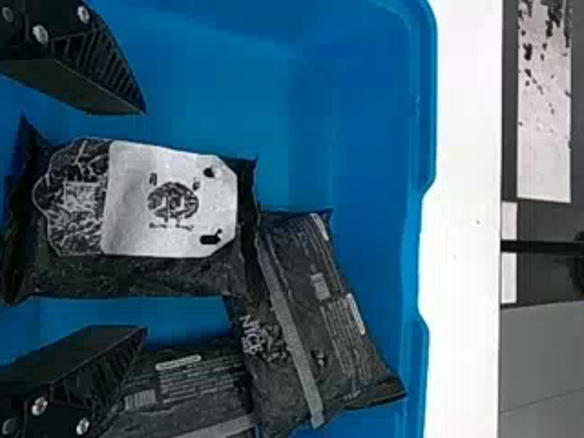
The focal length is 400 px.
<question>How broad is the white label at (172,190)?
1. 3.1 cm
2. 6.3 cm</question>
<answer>2. 6.3 cm</answer>
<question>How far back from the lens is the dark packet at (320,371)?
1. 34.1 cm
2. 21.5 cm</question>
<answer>2. 21.5 cm</answer>
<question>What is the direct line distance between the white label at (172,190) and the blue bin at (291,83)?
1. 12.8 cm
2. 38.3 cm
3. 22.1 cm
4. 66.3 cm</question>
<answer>1. 12.8 cm</answer>
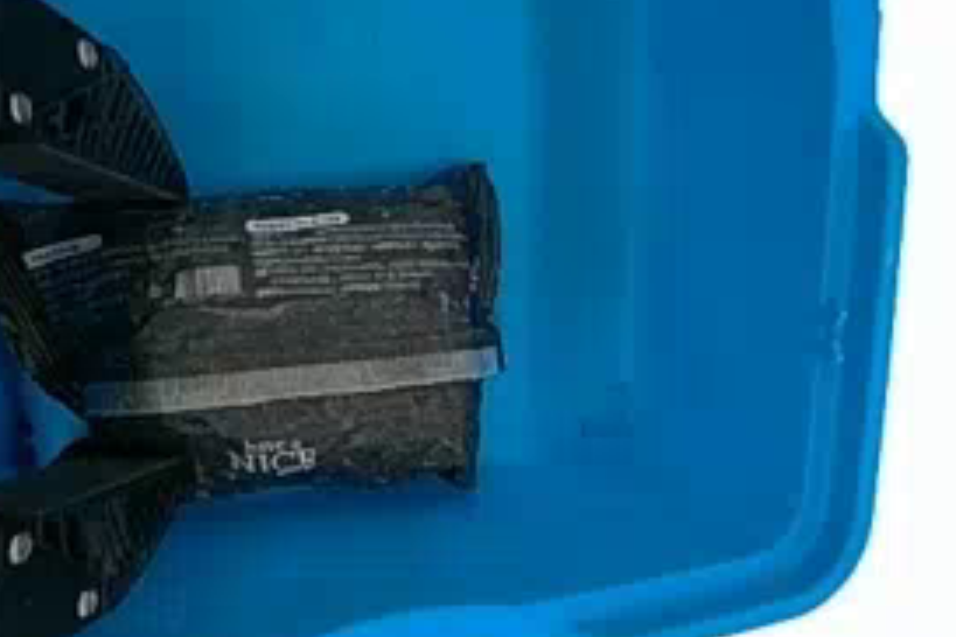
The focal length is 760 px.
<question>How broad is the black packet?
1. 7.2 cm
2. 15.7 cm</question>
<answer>1. 7.2 cm</answer>
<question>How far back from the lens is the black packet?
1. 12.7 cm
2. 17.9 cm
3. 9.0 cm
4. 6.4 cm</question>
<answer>2. 17.9 cm</answer>
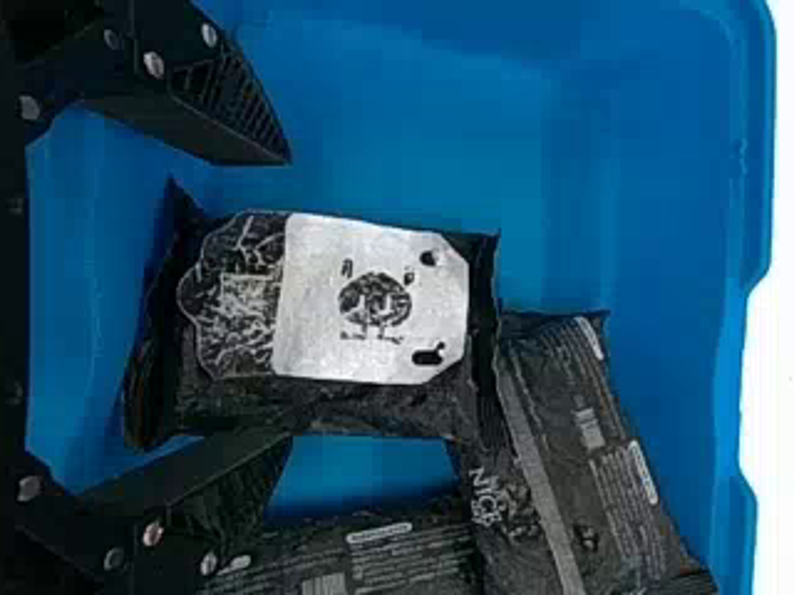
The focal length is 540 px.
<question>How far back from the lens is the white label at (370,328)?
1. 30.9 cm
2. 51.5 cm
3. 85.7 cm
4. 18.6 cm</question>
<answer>4. 18.6 cm</answer>
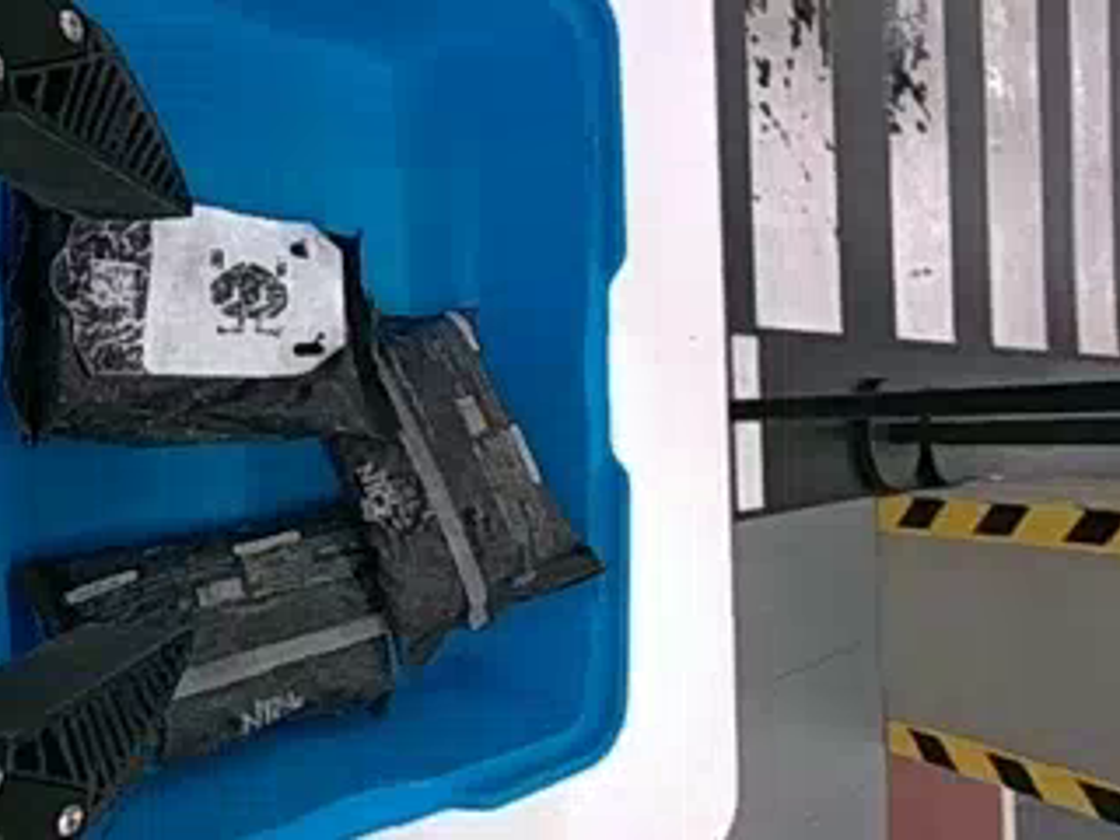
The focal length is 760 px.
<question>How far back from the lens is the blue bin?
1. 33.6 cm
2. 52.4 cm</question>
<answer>1. 33.6 cm</answer>
